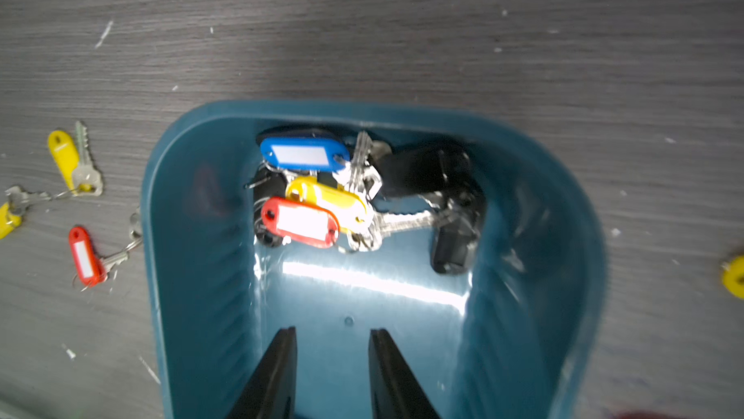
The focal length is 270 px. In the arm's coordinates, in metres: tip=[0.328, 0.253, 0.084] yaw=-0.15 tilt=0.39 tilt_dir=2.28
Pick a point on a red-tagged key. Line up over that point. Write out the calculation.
Red-tagged key: at (298, 221)
Spot straight below the gripper: (378, 252)
Error right in the image ≈ -0.038 m
Error up in the image ≈ 0.020 m
Image right, in the arm's axes = (cos(yaw), sin(yaw)) = (cos(-0.15), sin(-0.15)) = (0.989, -0.149)
Image up, in the arm's axes = (-sin(yaw), cos(yaw)) = (0.149, 0.989)
Move = error right * image right + error up * image up = -0.038 * (0.989, -0.149) + 0.020 * (0.149, 0.989) = (-0.035, 0.025) m
Goal = tip + move = (0.328, 0.253) + (-0.035, 0.025) = (0.293, 0.278) m
Distance to move = sqrt((-0.035)^2 + 0.025^2) = 0.043 m
Lined up already (within 0.02 m)? 0.043 >= 0.02, so no
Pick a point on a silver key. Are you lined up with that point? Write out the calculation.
Silver key: at (86, 175)
Spot straight below the gripper: (378, 252)
Error right in the image ≈ -0.233 m
Error up in the image ≈ 0.030 m
Image right, in the arm's axes = (cos(yaw), sin(yaw)) = (cos(-0.15), sin(-0.15)) = (0.989, -0.149)
Image up, in the arm's axes = (-sin(yaw), cos(yaw)) = (0.149, 0.989)
Move = error right * image right + error up * image up = -0.233 * (0.989, -0.149) + 0.030 * (0.149, 0.989) = (-0.226, 0.064) m
Goal = tip + move = (0.328, 0.253) + (-0.226, 0.064) = (0.102, 0.317) m
Distance to move = sqrt((-0.226)^2 + 0.064^2) = 0.235 m
Lined up (within 0.02 m)? 0.235 >= 0.02, so no
